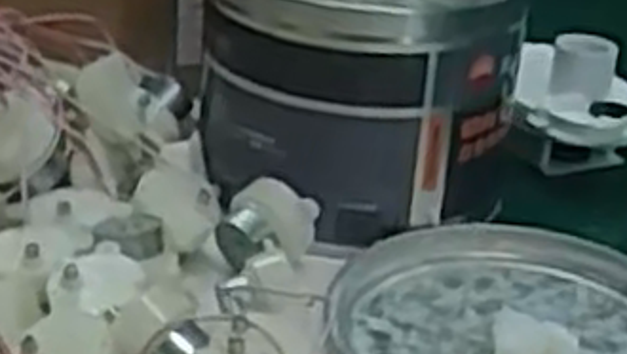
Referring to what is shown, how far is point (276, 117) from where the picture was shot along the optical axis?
49.8cm

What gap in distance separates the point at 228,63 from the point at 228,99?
0.050ft

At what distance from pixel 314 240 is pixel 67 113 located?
105mm

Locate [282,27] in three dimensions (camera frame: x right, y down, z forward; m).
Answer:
(-0.011, -0.054, 0.484)

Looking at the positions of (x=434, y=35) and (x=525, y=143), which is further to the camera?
(x=525, y=143)

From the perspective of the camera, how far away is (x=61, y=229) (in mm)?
470

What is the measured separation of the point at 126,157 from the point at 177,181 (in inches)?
1.35

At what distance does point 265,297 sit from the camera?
43.2 cm

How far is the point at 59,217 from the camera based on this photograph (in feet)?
1.56

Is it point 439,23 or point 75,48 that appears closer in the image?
point 439,23

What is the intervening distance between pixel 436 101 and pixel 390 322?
0.09 m

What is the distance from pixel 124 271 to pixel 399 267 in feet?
0.37

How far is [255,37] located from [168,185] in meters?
0.06

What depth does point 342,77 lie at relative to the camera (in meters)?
0.49

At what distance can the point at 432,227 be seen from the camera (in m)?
0.52

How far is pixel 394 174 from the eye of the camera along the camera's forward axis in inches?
19.83

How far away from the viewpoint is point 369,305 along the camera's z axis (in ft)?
1.59

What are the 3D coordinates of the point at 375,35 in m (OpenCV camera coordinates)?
(0.022, -0.050, 0.477)

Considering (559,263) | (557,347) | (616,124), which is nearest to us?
(557,347)

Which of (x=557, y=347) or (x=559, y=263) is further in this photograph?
(x=559, y=263)

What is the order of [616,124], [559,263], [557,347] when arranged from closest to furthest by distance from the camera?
[557,347], [559,263], [616,124]

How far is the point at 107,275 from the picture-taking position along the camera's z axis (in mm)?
442

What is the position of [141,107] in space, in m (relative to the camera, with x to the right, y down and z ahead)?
(-0.068, -0.027, 0.530)
